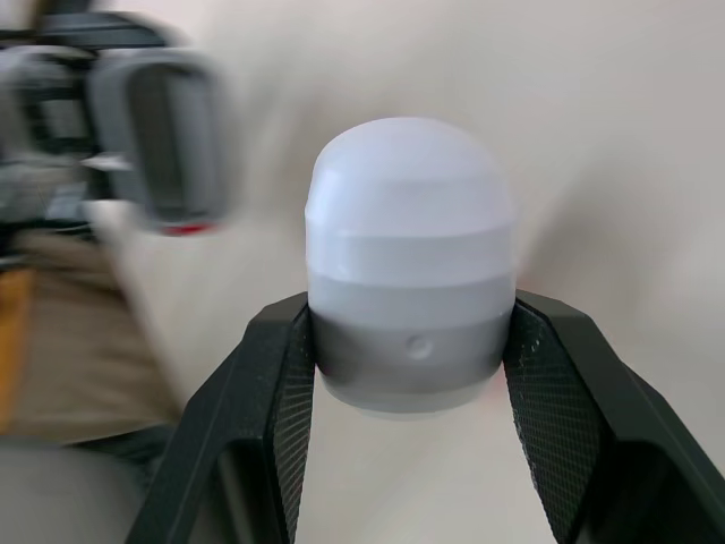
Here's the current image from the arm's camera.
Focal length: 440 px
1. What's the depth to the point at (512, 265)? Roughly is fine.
9 cm
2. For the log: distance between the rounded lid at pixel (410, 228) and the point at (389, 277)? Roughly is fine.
1 cm
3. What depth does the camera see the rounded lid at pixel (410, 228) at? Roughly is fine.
8 cm
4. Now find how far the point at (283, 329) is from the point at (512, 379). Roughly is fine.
5 cm
